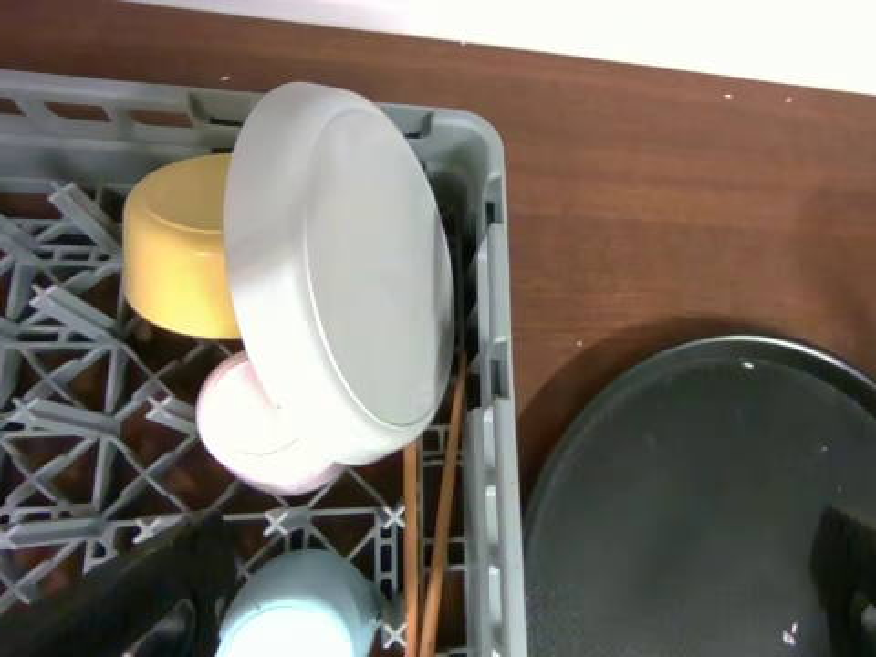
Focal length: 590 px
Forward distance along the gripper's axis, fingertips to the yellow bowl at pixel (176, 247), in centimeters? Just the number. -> 18.9
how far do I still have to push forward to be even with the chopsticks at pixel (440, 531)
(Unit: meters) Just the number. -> 0.190
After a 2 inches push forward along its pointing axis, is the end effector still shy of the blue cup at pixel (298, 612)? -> Yes
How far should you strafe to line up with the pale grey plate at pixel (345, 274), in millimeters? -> 73 left
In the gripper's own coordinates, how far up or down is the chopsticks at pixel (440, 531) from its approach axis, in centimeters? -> 18.9 down
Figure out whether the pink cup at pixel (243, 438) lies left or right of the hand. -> left
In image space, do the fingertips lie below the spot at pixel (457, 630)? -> No
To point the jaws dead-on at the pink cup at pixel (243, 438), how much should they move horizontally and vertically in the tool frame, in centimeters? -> 12.4 left and 8.5 down
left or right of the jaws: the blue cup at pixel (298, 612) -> left
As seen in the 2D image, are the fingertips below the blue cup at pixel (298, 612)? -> No
